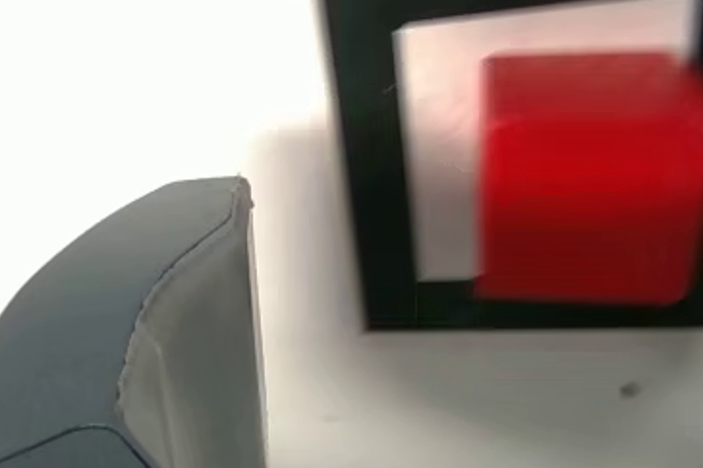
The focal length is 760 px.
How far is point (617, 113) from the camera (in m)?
0.140
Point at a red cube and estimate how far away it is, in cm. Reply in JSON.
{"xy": [605, 146], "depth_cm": 13.8}
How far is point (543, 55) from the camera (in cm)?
17.0
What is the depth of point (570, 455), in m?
0.229
